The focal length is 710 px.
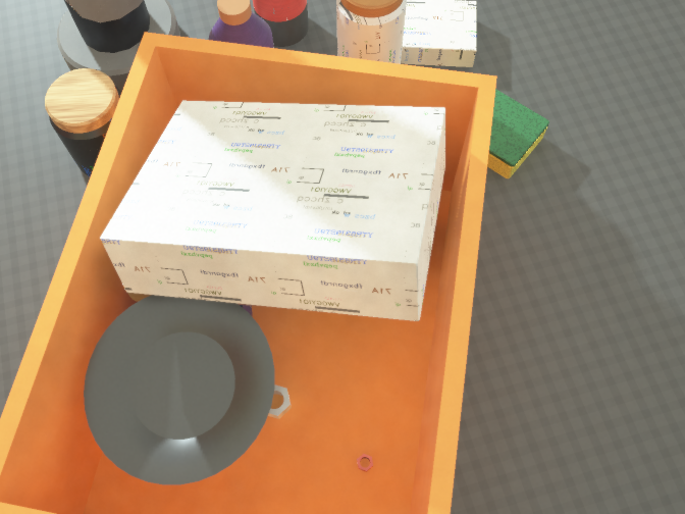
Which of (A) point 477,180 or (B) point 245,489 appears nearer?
(A) point 477,180

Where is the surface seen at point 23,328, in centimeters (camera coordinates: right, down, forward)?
(-30.6, 6.9, 67.3)

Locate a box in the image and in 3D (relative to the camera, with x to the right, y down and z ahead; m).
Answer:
[439, 33], at (0.107, -0.246, 0.783)

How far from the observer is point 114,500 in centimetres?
60.4

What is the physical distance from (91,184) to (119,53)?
284 mm

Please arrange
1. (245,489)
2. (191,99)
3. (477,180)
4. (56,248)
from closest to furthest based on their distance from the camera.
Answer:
(477,180) < (245,489) < (191,99) < (56,248)

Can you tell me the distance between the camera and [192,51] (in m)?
0.60

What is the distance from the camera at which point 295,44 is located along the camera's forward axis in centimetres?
81.5

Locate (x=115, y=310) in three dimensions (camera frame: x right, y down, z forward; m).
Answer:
(-0.194, 0.046, 0.602)

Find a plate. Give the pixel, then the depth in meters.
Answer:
[178,388], 0.528 meters

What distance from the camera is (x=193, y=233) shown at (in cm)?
47.6

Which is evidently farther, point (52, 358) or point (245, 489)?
point (245, 489)

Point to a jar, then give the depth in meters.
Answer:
[83, 112], 0.657 meters

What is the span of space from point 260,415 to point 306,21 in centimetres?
48.5

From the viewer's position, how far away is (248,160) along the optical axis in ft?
1.72

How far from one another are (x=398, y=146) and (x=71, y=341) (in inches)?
11.11

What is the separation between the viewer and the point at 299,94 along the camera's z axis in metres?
0.62

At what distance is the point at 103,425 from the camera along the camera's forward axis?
514 millimetres

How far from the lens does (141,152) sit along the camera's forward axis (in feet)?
1.98

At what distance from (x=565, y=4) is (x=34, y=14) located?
62.8 centimetres
